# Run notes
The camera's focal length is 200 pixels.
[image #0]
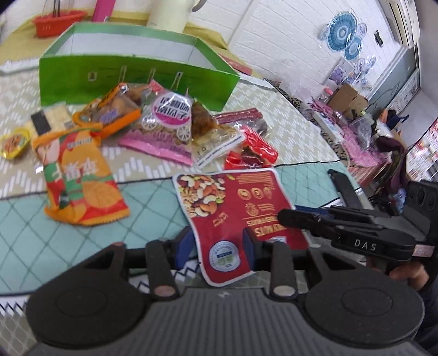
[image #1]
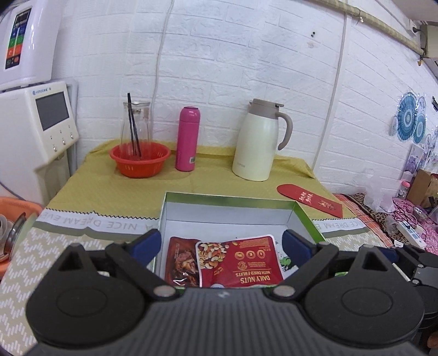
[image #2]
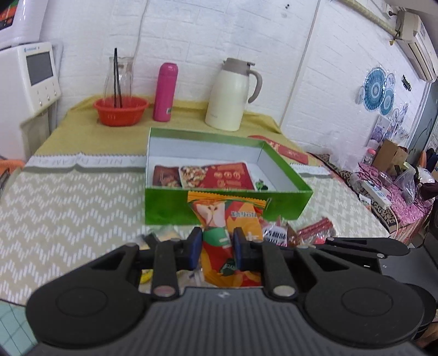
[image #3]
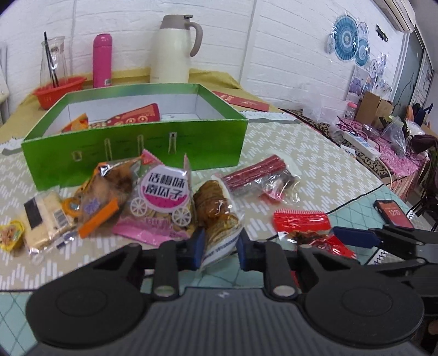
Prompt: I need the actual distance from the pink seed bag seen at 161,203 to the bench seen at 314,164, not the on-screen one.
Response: 27.7 centimeters

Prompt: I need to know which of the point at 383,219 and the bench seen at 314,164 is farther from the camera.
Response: the bench seen at 314,164

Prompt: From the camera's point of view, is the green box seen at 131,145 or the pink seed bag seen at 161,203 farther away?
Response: the green box

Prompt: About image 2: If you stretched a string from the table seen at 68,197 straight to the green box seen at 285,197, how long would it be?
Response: 36.2 centimeters

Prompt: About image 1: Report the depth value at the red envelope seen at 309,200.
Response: 60.3 centimeters

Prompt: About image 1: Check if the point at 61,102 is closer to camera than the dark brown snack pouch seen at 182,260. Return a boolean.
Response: false

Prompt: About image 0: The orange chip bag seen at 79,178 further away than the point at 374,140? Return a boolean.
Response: false

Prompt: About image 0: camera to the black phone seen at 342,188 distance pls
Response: 34.1 centimeters

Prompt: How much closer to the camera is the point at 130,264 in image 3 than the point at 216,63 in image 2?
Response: 59.7 centimeters

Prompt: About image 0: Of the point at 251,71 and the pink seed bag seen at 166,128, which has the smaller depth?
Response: the pink seed bag seen at 166,128

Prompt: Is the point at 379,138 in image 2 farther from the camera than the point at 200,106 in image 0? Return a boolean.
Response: true

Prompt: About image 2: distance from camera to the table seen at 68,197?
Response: 26.4 centimeters

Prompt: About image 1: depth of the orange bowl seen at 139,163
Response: 49.8 centimeters

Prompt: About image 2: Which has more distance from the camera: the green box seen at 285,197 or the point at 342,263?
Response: the green box seen at 285,197

